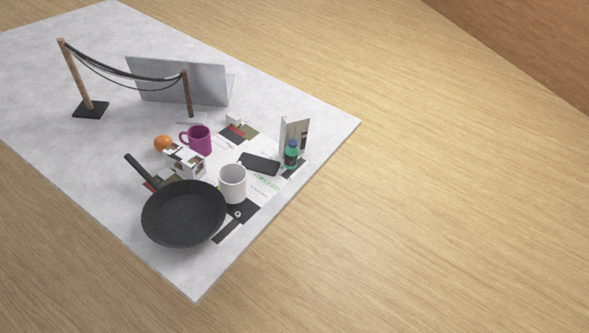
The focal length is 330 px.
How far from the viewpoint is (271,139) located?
4.183 feet

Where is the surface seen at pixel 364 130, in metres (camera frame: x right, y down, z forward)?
(0.522, -0.273, 2.496)

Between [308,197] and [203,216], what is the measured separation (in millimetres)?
1067

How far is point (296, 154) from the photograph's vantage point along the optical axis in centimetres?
113.4

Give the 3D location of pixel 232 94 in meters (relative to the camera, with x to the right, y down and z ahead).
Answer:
(-0.269, -0.314, 1.443)

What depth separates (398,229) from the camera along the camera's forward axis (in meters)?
1.93

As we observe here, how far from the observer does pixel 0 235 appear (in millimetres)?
1666

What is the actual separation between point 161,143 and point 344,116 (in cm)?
73.3

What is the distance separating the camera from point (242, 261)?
170.1 cm

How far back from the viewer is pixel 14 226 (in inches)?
67.15

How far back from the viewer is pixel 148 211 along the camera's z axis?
3.213 ft

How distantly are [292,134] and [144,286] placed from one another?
1.06 m

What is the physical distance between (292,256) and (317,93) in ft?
4.87

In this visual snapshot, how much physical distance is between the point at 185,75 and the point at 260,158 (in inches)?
15.19

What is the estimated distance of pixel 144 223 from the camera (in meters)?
0.94

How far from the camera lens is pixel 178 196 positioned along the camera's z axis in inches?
41.46

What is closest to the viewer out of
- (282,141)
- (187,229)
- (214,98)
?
(187,229)

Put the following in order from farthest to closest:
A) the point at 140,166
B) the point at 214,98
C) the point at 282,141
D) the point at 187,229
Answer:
the point at 214,98 > the point at 282,141 > the point at 140,166 > the point at 187,229

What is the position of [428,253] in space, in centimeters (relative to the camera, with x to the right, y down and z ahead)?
(73.8, 48.1, 184.2)

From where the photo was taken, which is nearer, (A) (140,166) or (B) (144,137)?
(A) (140,166)

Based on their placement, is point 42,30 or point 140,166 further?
point 42,30

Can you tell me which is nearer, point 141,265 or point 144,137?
point 144,137

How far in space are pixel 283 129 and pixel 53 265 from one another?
134.6cm
